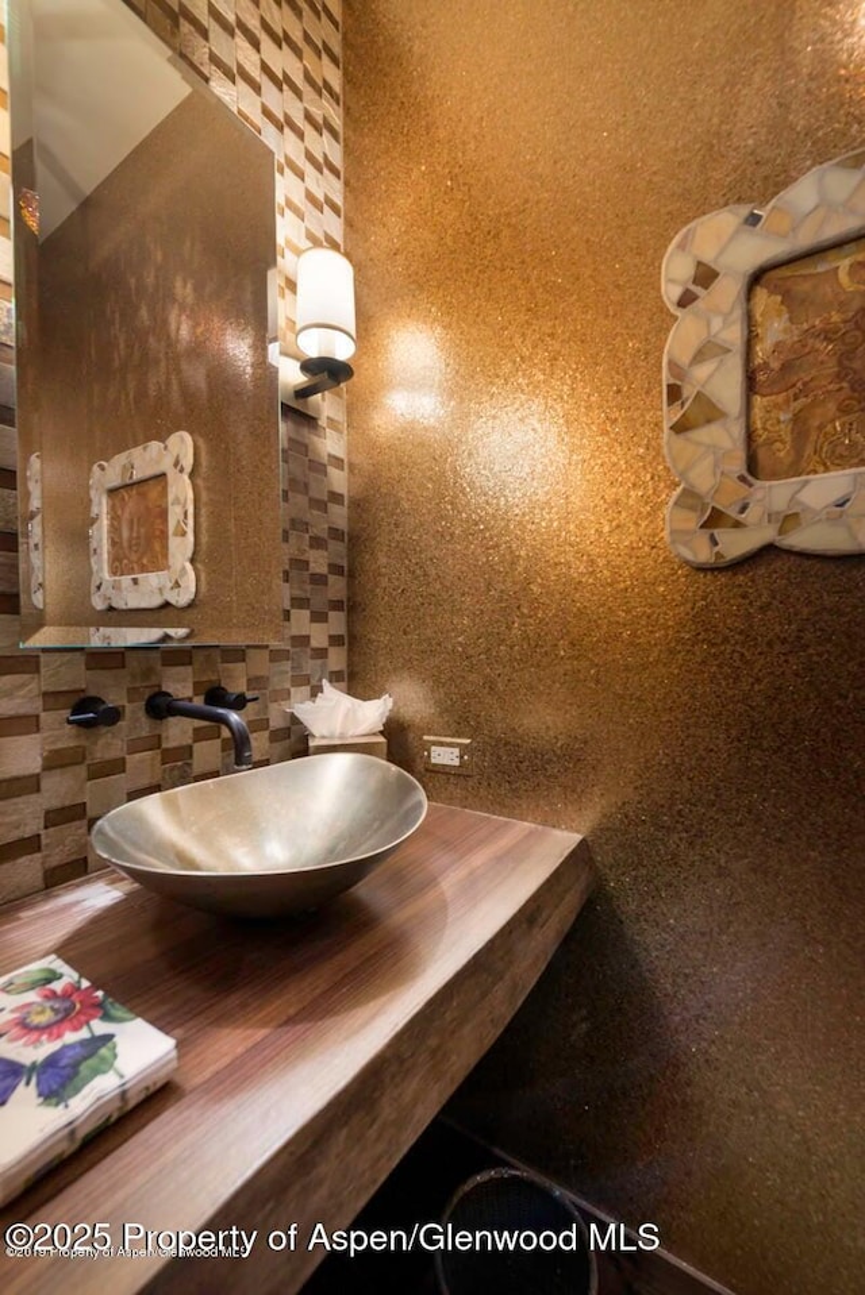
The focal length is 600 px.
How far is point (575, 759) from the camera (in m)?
0.939
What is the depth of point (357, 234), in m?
1.178
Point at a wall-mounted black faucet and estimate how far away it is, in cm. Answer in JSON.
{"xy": [208, 713], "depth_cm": 79.7}
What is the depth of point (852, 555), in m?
0.749
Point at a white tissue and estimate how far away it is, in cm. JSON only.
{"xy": [342, 713], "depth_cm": 104.4}
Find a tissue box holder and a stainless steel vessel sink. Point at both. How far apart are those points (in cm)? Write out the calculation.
Tissue box holder: at (352, 744), depth: about 101.5 cm
Stainless steel vessel sink: at (265, 833), depth: about 83.0 cm
Difference across the image: about 13.2 cm
Depth difference = 101.5 - 83.0 = 18.5 cm
Straight-line distance = sqrt(difference across the image^2 + depth difference^2) = sqrt(13.2^2 + 18.5^2) = 22.7 cm
